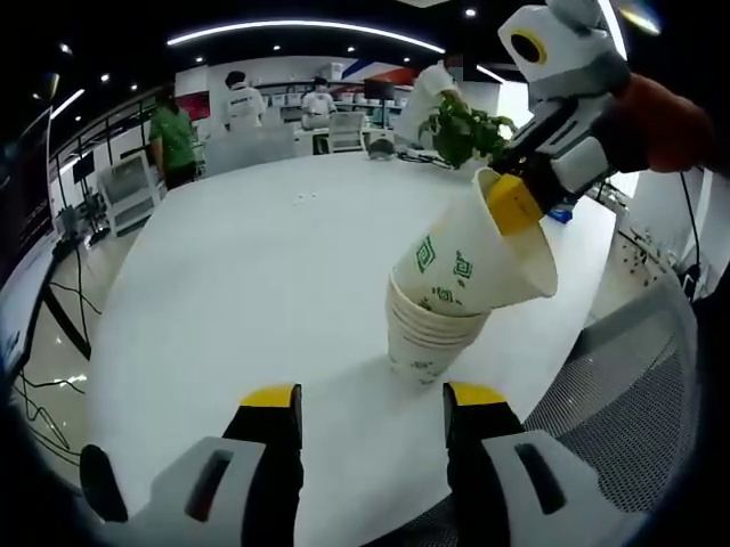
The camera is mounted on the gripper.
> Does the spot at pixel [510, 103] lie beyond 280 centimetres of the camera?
yep
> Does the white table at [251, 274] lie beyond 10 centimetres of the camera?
yep
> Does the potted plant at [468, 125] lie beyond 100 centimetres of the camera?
nope
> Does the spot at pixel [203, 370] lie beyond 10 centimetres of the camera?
yep
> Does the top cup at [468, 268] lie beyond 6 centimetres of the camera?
yep
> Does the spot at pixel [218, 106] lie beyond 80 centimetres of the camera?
yep
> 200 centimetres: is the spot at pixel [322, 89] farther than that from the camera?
yep
